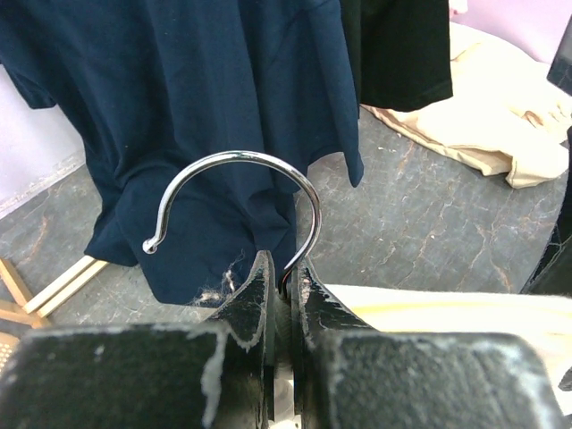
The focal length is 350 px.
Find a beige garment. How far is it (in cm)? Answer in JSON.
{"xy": [505, 121], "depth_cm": 55.8}
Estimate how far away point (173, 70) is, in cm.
34.1
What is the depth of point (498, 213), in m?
0.546
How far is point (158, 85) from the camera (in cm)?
40.2
